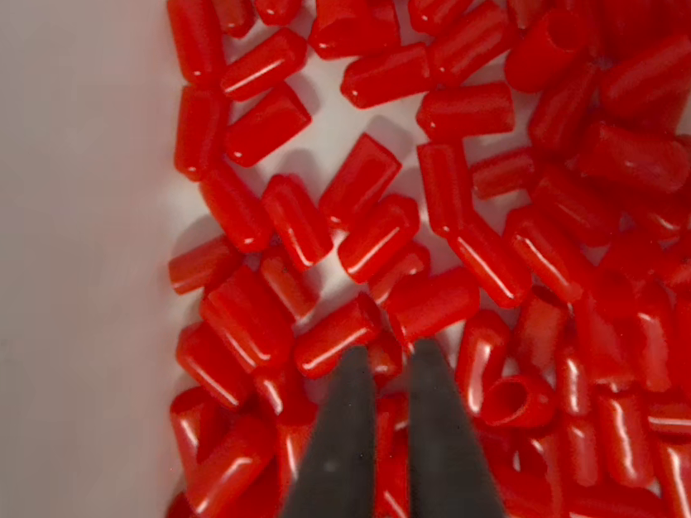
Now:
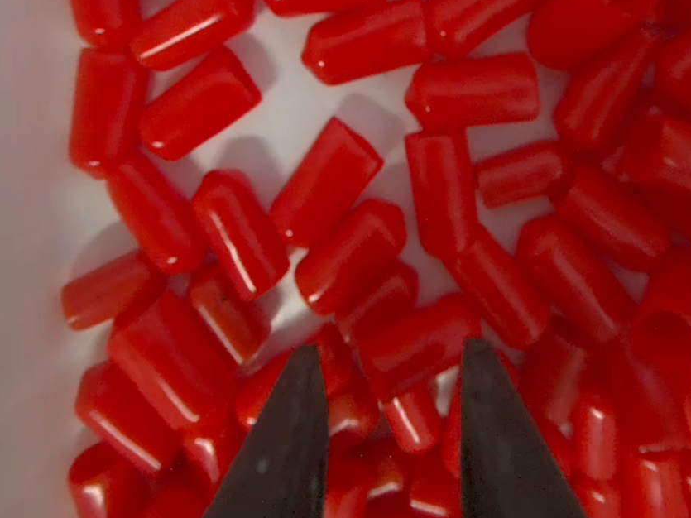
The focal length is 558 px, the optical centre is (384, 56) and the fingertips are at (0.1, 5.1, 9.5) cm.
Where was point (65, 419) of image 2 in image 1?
[168, 366]
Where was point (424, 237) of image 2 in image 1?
[433, 222]
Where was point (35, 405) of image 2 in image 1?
[144, 356]
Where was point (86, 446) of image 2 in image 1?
[183, 388]
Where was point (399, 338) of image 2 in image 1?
[417, 300]
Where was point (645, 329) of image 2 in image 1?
[604, 292]
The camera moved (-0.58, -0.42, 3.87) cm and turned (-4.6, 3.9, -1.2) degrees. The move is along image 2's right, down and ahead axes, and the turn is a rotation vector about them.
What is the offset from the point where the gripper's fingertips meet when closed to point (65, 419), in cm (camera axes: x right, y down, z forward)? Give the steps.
Same point in image 1: (168, 366)
Lens distortion: small
Without the rotation = (168, 366) rotated by (4.6, -3.9, 1.2) degrees = (127, 313)
Disparity in y = 313 - 419 = -106 px
Pixels from centre = 313 - 56 = 257 px
Depth = (focal length * move down - pixels from centre * move ahead) / disparity = (558 * (-0.42) - 257 * 3.87) / (-106) = (-234.36 - 994.59) / (-106) = -1228.95 / (-106) = 11.6 cm
Right of the camera: about -6.7 cm
Down from the camera: about 7.1 cm
From the fingertips = (right, down, depth) - fingertips = (-6.7, 7.1, 11.6) - (0.1, 5.1, 9.5) = (-6.8, 2.0, 2.1) cm
Would closing now pinch that exact spot? no
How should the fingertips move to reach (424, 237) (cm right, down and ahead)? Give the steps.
Same point in image 1: (433, 222)
Lens distortion: small
Without the rotation = (433, 222) rotated by (4.6, -3.9, 1.2) degrees = (391, 174)
Disparity in y = 174 - 237 = -63 px
Pixels from centre = 174 - 56 = 118 px
Depth = (focal length * move down - pixels from centre * move ahead) / disparity = (558 * (-0.42) - 118 * 3.87) / (-63) = (-234.36 - 456.66) / (-63) = -691.02 / (-63) = 11.0 cm
Right of the camera: about 0.8 cm
Down from the camera: about 3.3 cm
From the fingertips = (right, down, depth) - fingertips = (0.8, 3.3, 11.0) - (0.1, 5.1, 9.5) = (0.7, -1.8, 1.5) cm
Would closing now pinch that exact spot? no
